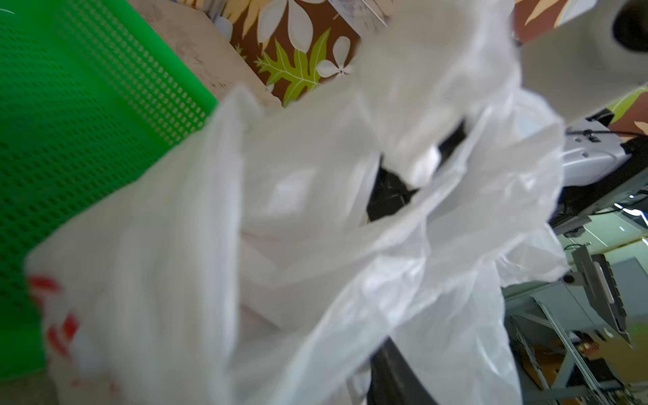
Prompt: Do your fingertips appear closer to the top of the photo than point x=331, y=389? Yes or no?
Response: yes

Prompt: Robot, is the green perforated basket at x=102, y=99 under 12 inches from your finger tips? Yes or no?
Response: no

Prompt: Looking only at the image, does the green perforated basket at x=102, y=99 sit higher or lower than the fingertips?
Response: higher

